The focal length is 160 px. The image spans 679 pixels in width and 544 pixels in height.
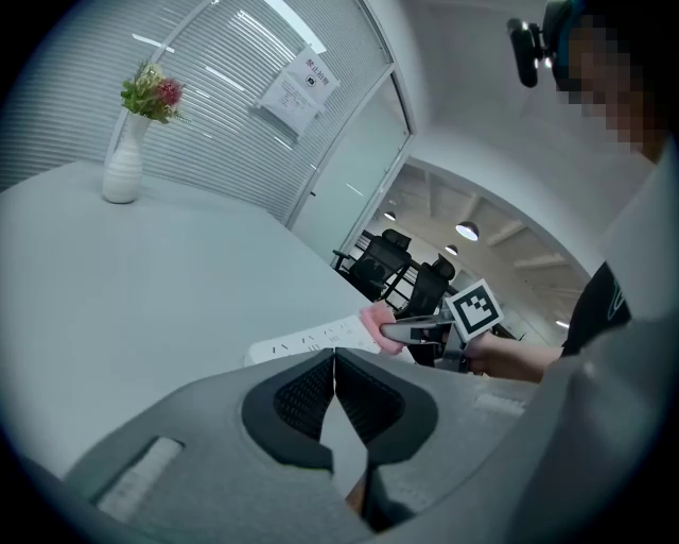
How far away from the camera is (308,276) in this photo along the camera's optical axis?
42.1cm

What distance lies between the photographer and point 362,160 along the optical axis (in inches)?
58.06

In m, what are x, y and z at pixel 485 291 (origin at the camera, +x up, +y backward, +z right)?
(-0.029, -0.175, 0.202)

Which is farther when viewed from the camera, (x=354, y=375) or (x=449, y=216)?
(x=449, y=216)

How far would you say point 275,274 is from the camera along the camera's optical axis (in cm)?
33.9

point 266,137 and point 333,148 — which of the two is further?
point 333,148

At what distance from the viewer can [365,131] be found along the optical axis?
126.0 centimetres

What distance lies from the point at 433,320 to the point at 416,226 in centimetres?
452.5

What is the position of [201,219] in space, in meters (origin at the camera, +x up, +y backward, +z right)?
(0.142, -0.353, -0.382)

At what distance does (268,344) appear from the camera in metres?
0.152

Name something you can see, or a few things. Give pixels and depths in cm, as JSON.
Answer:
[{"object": "power strip", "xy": [309, 343], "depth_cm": 18.4}]

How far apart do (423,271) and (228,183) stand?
1.661 metres

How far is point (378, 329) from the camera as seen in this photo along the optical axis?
0.287 metres

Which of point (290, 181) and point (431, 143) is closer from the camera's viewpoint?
point (290, 181)

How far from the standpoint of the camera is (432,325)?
0.714ft

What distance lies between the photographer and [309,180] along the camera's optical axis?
3.576 ft

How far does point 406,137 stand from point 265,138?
1.876 metres

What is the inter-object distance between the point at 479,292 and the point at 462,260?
15.499 ft
